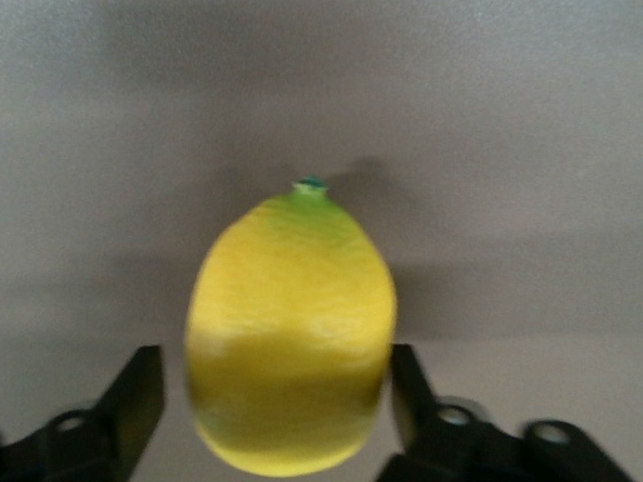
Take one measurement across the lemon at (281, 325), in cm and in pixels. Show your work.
Actual span ≈ 5.4 cm
Endpoints: (190, 310), (390, 343)
Apparent span = √((390 - 190)² + (343 - 310)²) = 203 px
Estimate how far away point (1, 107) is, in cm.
16.1
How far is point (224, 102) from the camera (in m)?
0.152
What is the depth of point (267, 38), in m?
0.144
